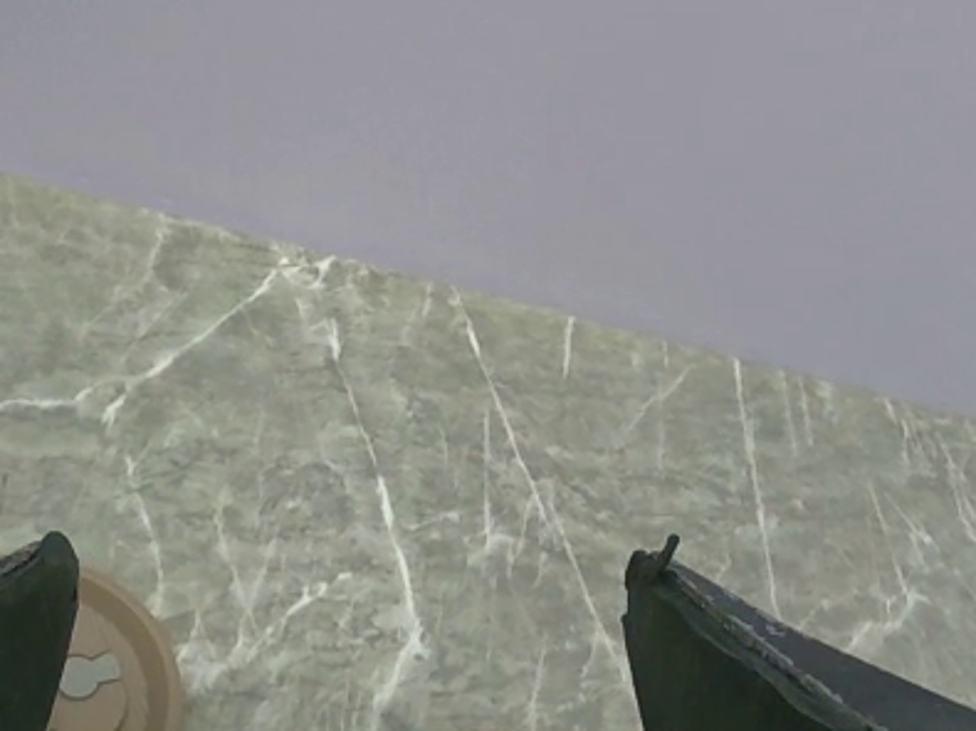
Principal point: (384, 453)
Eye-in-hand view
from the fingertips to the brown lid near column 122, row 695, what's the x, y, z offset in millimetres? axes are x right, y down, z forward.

(-94, 75, 219)

